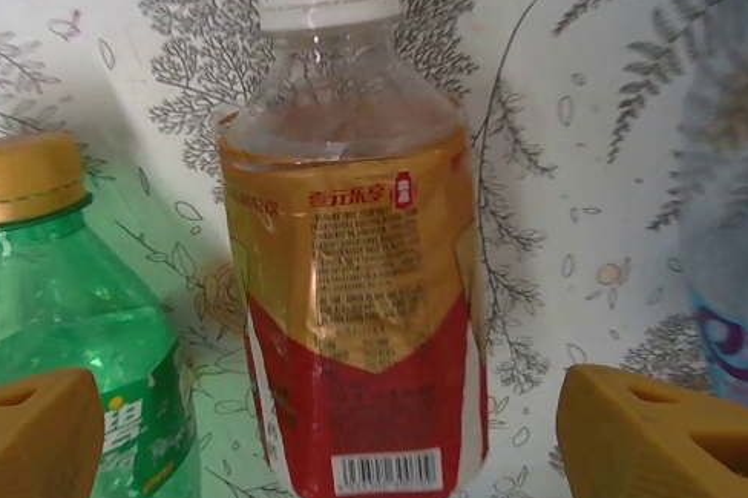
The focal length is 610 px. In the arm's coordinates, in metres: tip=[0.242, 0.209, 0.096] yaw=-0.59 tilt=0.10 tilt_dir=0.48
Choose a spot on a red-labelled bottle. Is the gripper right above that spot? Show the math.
Red-labelled bottle: at (357, 316)
Spot straight below the gripper: (322, 291)
Offset right in the image: about 0.008 m
Offset up in the image: about -0.006 m
Image right, in the arm's axes = (cos(yaw), sin(yaw)) = (cos(-0.59), sin(-0.59)) = (0.831, -0.556)
Image up, in the arm's axes = (-sin(yaw), cos(yaw)) = (0.556, 0.831)
Move = offset right * image right + offset up * image up = 0.008 * (0.831, -0.556) + (-0.006) * (0.556, 0.831) = (0.003, -0.009) m
Target = tip + move = (0.242, 0.209) + (0.003, -0.009) = (0.245, 0.200) m
Distance to move = sqrt(0.003^2 + (-0.009)^2) = 0.009 m
Lined up (within 0.02 m)? 0.009 < 0.02, so yes
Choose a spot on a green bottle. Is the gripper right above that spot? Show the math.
Green bottle: at (65, 330)
Spot straight below the gripper: (322, 291)
Offset right in the image: about -0.062 m
Offset up in the image: about -0.021 m
Image right, in the arm's axes = (cos(yaw), sin(yaw)) = (cos(-0.59), sin(-0.59)) = (0.831, -0.556)
Image up, in the arm's axes = (-sin(yaw), cos(yaw)) = (0.556, 0.831)
Move = offset right * image right + offset up * image up = -0.062 * (0.831, -0.556) + (-0.021) * (0.556, 0.831) = (-0.063, 0.017) m
Target = tip + move = (0.242, 0.209) + (-0.063, 0.017) = (0.179, 0.226) m
Distance to move = sqrt((-0.063)^2 + 0.017^2) = 0.065 m
Lined up (within 0.02 m)? 0.065 >= 0.02, so no
